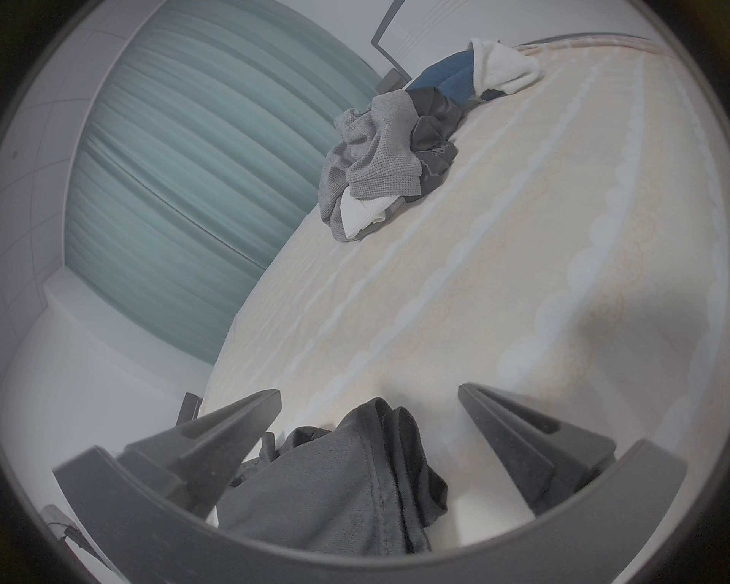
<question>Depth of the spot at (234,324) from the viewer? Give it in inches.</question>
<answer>44.6in</answer>
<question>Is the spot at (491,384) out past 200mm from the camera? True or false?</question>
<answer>false</answer>
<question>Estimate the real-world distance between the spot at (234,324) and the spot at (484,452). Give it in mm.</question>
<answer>1405mm</answer>
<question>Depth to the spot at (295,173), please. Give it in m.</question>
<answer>1.239m</answer>
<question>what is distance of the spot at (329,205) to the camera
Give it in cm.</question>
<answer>32.8cm</answer>
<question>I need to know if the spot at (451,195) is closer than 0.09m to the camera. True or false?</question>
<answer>false</answer>
